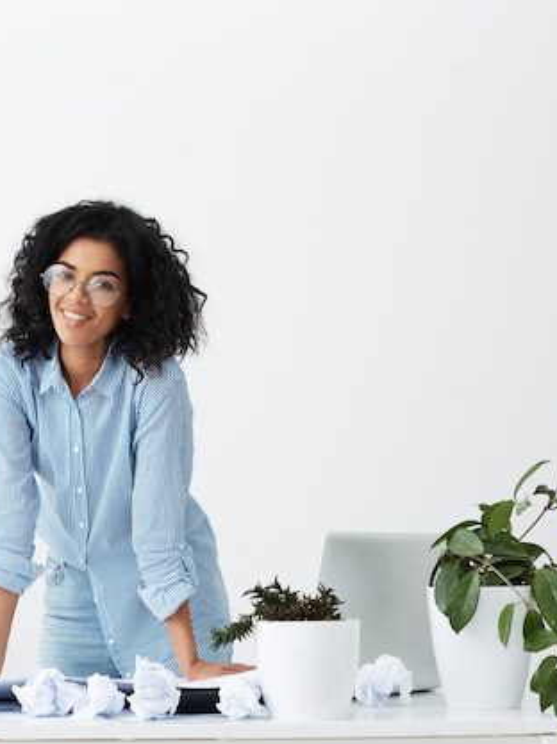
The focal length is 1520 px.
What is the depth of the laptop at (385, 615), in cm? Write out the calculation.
Edge pixels: (415, 533), (415, 691)
Physical size ≈ 17.3 cm
Size in pixels = 691 - 533 = 158 px
Distance from the camera = focal length × physical size / size in pixels = 1520 × 17.3 / 158 = 166.4 cm
